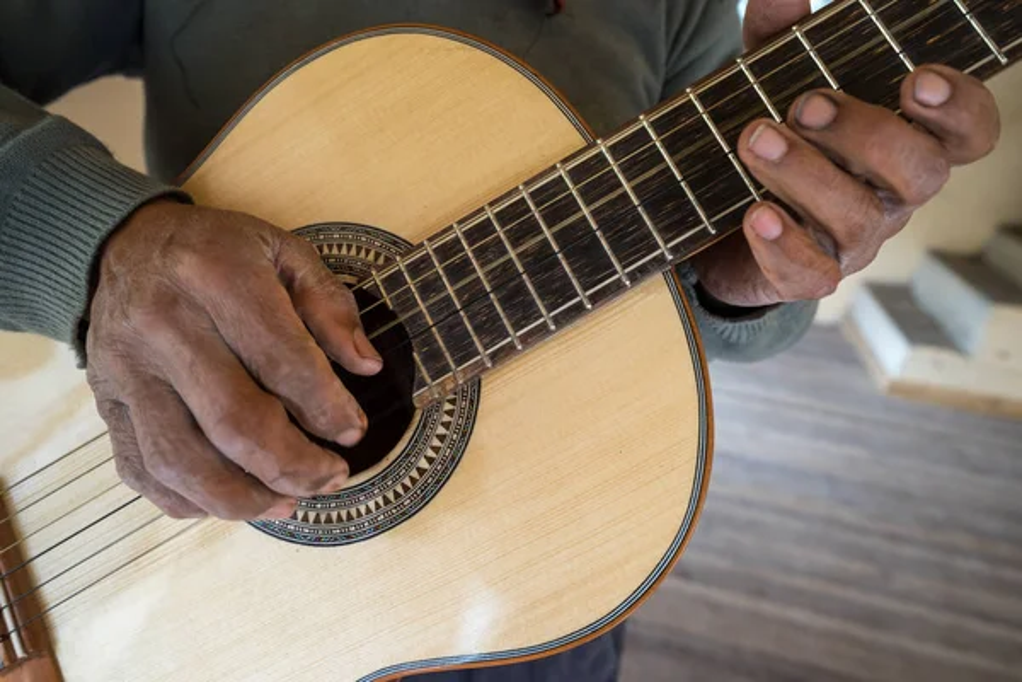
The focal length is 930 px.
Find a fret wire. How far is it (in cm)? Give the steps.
Pixel: (488, 287)
Opposite edges: (453, 224), (520, 348)
Apparent size = √((520 − 453)² + (348 − 224)²) = 141 px
Physical size ≈ 5.9 cm
Distance = focal length × physical size ÷ apparent size = 930 × 5.9 ÷ 141 = 38.9 cm
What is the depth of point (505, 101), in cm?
40.0
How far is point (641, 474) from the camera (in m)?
0.390
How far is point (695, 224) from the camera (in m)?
0.366
